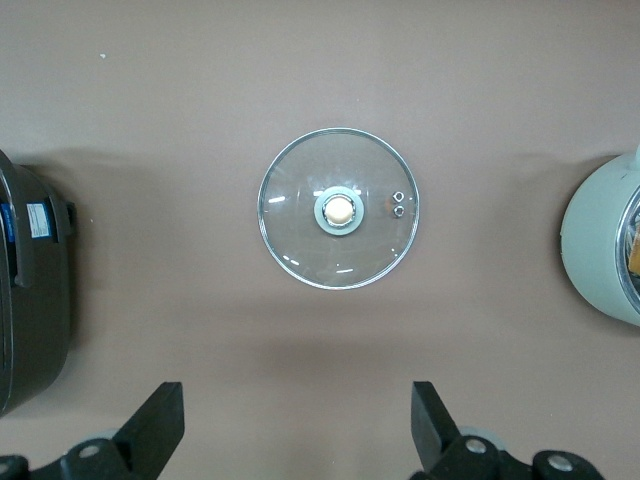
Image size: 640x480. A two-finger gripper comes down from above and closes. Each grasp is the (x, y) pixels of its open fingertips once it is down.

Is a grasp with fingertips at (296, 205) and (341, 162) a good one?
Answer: No

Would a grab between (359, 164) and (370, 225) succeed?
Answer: No

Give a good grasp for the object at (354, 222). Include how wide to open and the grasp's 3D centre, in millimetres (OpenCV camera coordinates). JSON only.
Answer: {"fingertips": [[314, 229], [364, 192]], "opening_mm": 89, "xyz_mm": [23, -48, 563]}

